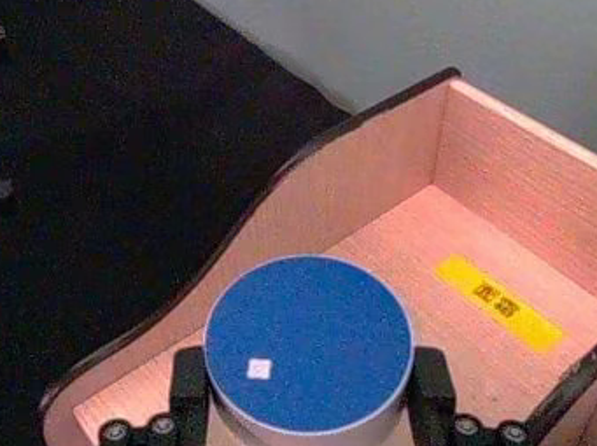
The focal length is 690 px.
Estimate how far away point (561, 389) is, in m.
0.175
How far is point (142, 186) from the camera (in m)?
0.433
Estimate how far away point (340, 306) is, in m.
0.154
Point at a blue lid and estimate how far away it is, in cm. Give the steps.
Position in the image: (307, 338)
Endpoints: (203, 344), (412, 344)
Size in the image = 412 - 203 = 209 px
True size ≈ 4.5 cm
Depth = focal length · true size / size in the image = 690 · 4.5 / 209 = 14.9 cm
